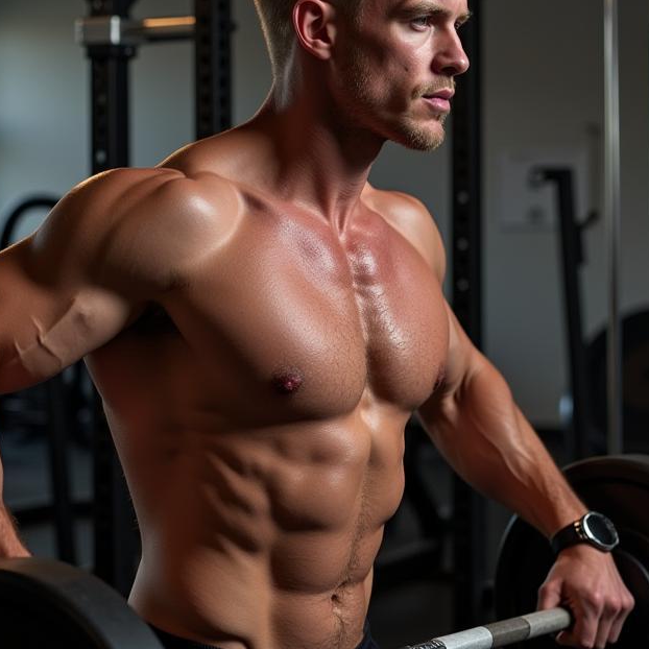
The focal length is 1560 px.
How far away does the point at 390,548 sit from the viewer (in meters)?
5.96

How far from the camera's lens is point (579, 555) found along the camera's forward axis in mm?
1937

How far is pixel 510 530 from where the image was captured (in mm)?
2141

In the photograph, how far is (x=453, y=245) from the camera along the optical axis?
316 cm

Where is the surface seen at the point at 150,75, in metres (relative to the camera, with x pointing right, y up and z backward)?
(-1.11, 1.59, -9.93)

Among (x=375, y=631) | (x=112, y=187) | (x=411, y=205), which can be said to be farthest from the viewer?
(x=375, y=631)

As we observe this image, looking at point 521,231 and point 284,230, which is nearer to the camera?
point 284,230

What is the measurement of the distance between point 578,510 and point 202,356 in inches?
23.2

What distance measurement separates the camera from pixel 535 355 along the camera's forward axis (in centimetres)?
897

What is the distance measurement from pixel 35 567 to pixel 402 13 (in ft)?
2.49

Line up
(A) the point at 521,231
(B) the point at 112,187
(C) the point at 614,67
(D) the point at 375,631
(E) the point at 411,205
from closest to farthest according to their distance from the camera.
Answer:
1. (B) the point at 112,187
2. (E) the point at 411,205
3. (C) the point at 614,67
4. (D) the point at 375,631
5. (A) the point at 521,231

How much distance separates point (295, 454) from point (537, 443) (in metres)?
0.46

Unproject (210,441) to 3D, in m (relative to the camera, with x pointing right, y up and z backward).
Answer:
(-0.12, -0.13, -1.68)

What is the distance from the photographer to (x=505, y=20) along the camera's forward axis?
29.3 ft

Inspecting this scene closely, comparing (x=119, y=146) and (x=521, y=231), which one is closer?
(x=119, y=146)

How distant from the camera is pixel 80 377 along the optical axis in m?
8.33

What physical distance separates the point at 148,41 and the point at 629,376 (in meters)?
4.97

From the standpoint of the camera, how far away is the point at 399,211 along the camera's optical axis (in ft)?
6.47

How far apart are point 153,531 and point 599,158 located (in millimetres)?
7405

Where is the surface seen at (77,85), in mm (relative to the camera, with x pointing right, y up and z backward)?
(-1628, 1580, -10261)

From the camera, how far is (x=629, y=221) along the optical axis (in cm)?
875

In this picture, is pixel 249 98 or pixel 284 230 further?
pixel 249 98

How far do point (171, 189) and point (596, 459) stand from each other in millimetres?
770
